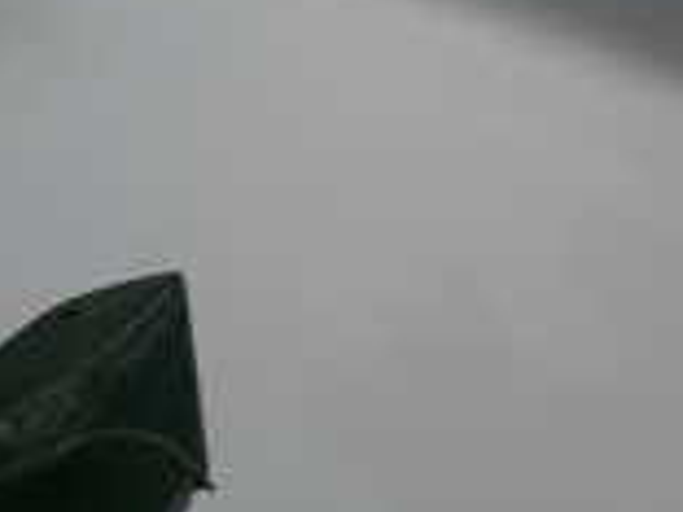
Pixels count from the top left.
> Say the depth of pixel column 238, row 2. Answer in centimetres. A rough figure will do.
Approximately 30 cm.
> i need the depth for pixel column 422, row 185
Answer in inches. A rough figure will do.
It's 9 in away.
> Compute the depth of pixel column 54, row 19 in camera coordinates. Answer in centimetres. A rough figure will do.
I'd estimate 32 cm.
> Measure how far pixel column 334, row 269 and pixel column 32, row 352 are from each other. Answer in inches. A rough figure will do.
I get 6 in.
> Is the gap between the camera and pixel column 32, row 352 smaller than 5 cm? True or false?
false
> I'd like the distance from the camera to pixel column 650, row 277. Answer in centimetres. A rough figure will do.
20 cm or so.
